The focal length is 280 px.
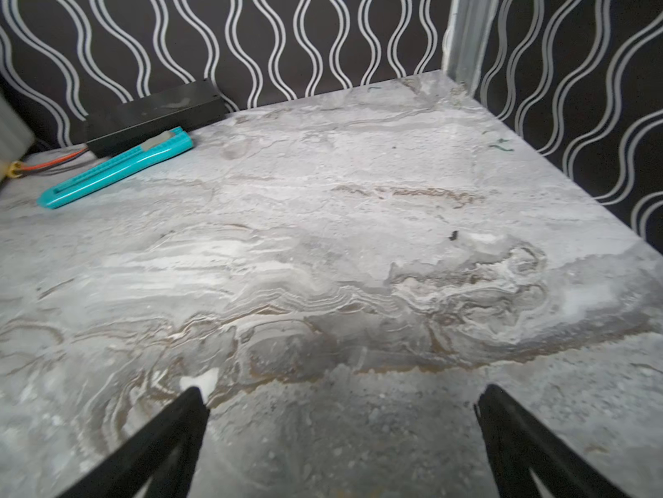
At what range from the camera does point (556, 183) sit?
227 mm

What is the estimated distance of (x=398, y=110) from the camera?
337mm

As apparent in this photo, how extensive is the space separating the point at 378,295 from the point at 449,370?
56 millimetres

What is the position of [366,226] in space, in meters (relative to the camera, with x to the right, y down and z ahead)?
(0.028, -0.017, 0.218)

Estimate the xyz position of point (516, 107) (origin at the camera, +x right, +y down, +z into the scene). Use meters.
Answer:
(0.199, -0.141, 0.286)

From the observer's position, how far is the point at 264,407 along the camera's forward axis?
0.491 ft

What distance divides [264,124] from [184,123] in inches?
3.51

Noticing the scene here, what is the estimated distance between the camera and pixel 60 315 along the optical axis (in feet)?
0.648

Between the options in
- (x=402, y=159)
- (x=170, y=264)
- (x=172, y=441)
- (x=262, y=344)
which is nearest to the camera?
(x=172, y=441)

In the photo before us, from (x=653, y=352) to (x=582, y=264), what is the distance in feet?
0.181

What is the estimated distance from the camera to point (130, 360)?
0.173 meters

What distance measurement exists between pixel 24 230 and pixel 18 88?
0.210 m

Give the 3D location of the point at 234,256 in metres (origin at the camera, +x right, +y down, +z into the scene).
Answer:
(-0.072, 0.005, 0.212)

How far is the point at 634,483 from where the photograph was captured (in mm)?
114

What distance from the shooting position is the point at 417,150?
0.915ft

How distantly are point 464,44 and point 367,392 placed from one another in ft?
1.412

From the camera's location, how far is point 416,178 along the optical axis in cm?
24.9

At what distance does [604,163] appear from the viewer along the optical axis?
21.3 centimetres

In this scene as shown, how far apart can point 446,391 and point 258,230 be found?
16.7 centimetres

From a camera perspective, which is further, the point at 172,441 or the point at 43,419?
the point at 43,419

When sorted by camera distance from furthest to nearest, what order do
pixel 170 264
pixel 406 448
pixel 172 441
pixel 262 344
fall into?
pixel 170 264 → pixel 262 344 → pixel 406 448 → pixel 172 441

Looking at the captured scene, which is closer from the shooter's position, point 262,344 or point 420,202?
point 262,344
